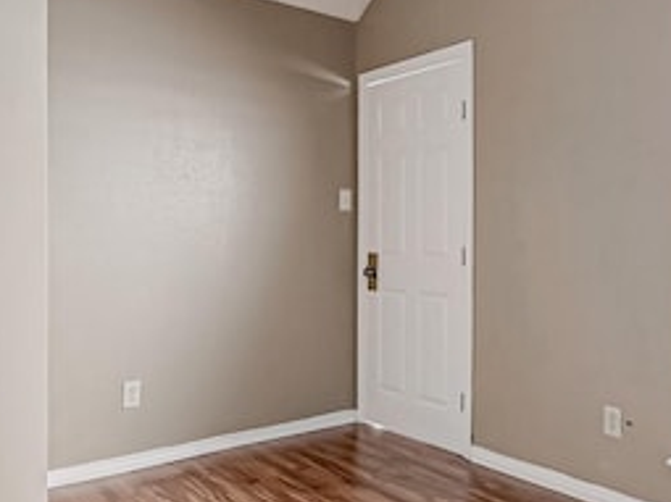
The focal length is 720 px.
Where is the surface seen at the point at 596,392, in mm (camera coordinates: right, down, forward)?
(1134, 612, 3001)

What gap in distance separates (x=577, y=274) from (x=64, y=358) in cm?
237

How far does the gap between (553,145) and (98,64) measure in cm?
218

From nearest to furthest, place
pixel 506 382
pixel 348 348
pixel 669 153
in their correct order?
pixel 669 153 < pixel 506 382 < pixel 348 348

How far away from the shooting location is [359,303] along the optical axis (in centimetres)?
440

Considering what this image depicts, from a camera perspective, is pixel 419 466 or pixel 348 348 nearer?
pixel 419 466

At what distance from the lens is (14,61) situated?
2.61m

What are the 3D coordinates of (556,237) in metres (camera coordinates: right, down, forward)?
(1.02, -0.06, 3.17)

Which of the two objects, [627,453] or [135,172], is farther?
[135,172]

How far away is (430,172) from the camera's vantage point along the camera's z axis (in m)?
3.87

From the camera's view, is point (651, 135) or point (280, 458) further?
point (280, 458)

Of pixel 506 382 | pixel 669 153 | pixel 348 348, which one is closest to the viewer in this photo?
pixel 669 153

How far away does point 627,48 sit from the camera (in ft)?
9.29

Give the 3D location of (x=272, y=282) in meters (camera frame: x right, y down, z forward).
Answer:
(-0.33, 0.18, 4.10)

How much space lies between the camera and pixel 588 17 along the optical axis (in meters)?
2.99

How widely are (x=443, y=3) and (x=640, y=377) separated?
7.06 feet

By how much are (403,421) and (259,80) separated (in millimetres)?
2091

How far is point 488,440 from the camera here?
3551 millimetres

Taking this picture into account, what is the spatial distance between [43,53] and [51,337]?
137 cm

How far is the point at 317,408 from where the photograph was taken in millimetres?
4285

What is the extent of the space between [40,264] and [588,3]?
243 cm

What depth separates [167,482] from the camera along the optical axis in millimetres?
3443

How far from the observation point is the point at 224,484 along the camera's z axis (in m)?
3.39
